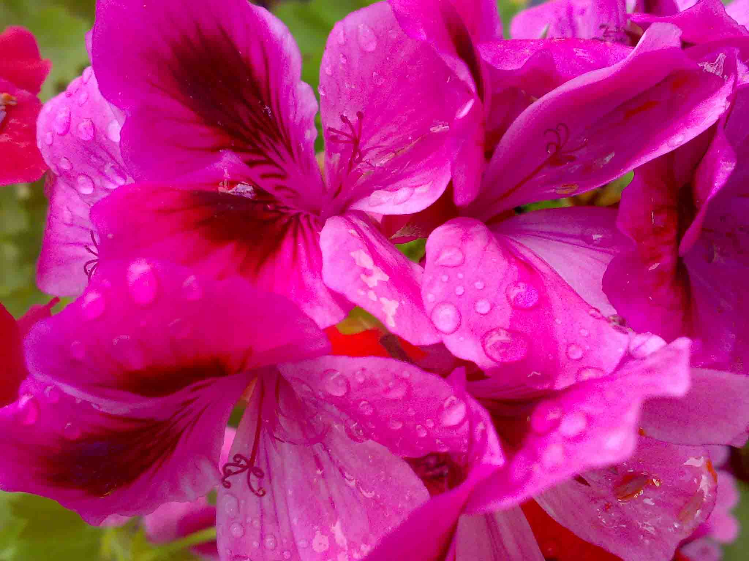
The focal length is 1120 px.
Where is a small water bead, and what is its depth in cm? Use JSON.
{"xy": [505, 345], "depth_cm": 11.4}
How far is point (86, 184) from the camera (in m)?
0.138
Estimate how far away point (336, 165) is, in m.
0.132
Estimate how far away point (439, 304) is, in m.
0.115
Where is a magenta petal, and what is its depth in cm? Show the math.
Pixel: (603, 125)
Edge pixels: (473, 208), (704, 71)
Size in pixels = √((704 − 473)² + (208 − 71)²) = 269 px
Physical size ≈ 3.0 cm
Depth = focal length × physical size ÷ size in pixels = 1120 × 3.0 ÷ 269 = 12.5 cm
